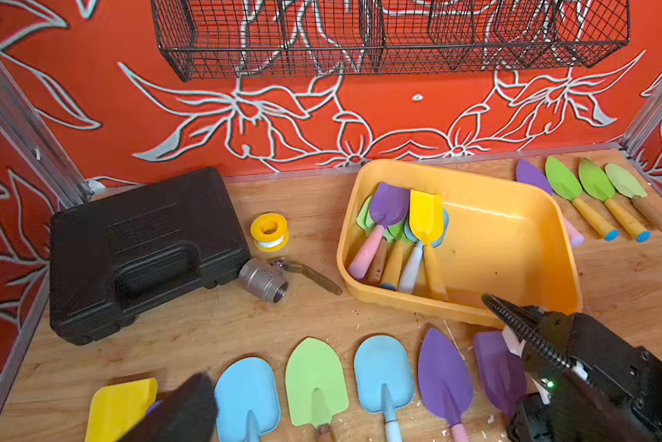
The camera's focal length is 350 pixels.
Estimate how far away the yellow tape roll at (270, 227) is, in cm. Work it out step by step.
Real size: about 6.2 cm
Opposite edges: (265, 213), (274, 250)
Apparent size = sqrt((274 - 265)^2 + (250 - 213)^2) = 38 px
Depth = focal length * real size / apparent size = 350 * 6.2 / 38 = 57.1 cm
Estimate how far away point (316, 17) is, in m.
0.521
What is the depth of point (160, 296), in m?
0.467
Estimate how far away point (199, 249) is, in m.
0.485
